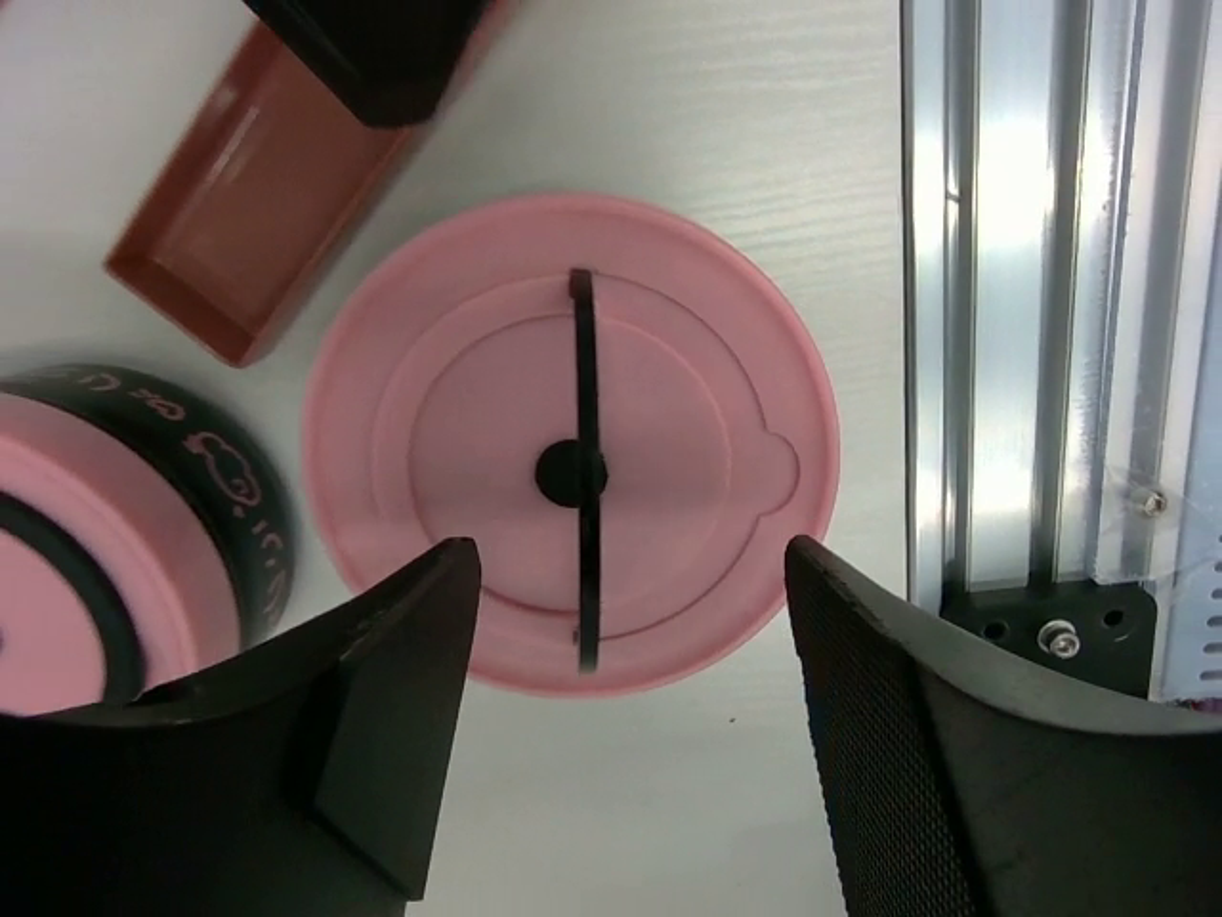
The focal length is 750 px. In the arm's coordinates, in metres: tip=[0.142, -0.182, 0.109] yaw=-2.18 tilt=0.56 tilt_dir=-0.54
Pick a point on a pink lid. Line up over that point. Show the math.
Pink lid: pixel (65, 469)
Where the gripper would land: (631, 509)
Gap right in the picture ~ -0.132 m
Gap up in the picture ~ 0.011 m
Picture right, in the arm's axes = (cos(yaw), sin(yaw)) = (cos(-2.18), sin(-2.18)) = (-0.572, -0.820)
Picture up, in the arm's axes = (-sin(yaw), cos(yaw)) = (0.820, -0.572)
Move = gap right * picture right + gap up * picture up = -0.132 * (-0.572, -0.820) + 0.011 * (0.820, -0.572) = (0.085, 0.102) m
New position = tip + move = (0.142, -0.182) + (0.085, 0.102) = (0.227, -0.080) m
Length of the move = sqrt(0.085**2 + 0.102**2) = 0.133 m
Already lined up (within 0.02 m)? 0.133 >= 0.02, so no
